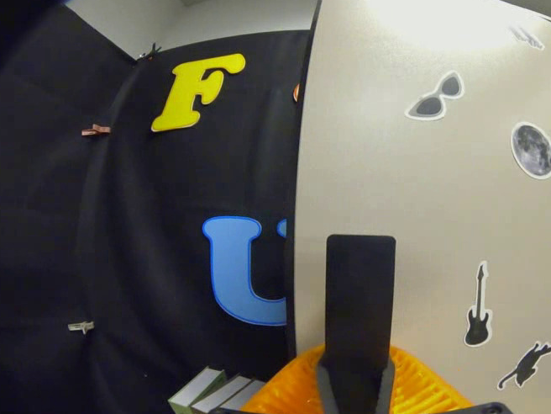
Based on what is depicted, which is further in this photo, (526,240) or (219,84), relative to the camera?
(219,84)

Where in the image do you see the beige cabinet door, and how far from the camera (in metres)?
(451, 232), 0.143 metres

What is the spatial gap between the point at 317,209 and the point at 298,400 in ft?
0.407

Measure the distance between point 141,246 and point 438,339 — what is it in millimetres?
822

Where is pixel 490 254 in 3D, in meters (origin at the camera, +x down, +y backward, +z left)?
(0.035, -0.132, -0.138)

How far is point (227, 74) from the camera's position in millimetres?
778

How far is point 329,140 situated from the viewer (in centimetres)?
17.6

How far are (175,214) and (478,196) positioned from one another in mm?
743

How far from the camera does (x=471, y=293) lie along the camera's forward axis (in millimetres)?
131

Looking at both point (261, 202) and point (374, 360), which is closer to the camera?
point (374, 360)

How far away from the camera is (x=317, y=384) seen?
0.307 ft

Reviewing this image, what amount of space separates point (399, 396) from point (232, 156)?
716 mm

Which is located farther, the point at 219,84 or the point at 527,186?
the point at 219,84

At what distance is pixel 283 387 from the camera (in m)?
0.096

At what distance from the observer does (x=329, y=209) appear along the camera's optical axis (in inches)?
6.58

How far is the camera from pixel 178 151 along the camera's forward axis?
77.2 centimetres

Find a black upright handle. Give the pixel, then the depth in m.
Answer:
(359, 292), 0.111 m

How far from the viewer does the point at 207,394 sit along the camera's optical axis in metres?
0.369

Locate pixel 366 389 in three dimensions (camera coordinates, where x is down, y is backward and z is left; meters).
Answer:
(0.098, -0.094, -0.036)
